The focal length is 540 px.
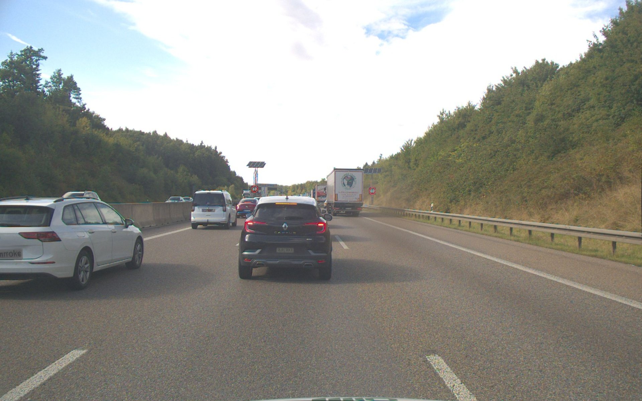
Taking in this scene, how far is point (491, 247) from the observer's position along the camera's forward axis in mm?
17776

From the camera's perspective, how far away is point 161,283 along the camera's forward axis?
959 cm

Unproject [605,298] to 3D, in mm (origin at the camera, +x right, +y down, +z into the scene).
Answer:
(4474, 1545, 8654)

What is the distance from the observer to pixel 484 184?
41.3m

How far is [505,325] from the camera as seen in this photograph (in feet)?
21.5

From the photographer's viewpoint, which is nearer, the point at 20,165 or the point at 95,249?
the point at 95,249

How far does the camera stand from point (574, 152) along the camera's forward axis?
33.3 meters

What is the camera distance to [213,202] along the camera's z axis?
2572cm

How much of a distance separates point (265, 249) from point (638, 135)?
2423 cm

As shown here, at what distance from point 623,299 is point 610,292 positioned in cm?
63

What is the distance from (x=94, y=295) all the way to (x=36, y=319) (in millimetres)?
1507

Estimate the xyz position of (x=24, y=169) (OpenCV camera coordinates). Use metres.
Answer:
(-31.55, -2.72, 56.50)

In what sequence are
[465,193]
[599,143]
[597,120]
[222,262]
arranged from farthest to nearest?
[465,193] → [597,120] → [599,143] → [222,262]

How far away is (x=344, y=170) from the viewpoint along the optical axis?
46338 mm

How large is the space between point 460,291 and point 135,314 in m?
5.24

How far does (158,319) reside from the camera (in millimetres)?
6794

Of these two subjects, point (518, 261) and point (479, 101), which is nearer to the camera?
point (518, 261)

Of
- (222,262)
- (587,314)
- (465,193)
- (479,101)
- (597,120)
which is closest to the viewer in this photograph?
(587,314)

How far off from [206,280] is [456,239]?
13194mm

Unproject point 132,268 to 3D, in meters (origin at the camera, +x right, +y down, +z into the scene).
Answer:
(-4.02, 1.40, 11.22)

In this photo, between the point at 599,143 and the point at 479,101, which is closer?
the point at 599,143

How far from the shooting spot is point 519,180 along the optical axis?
34359 millimetres

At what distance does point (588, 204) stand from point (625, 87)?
12.0 metres
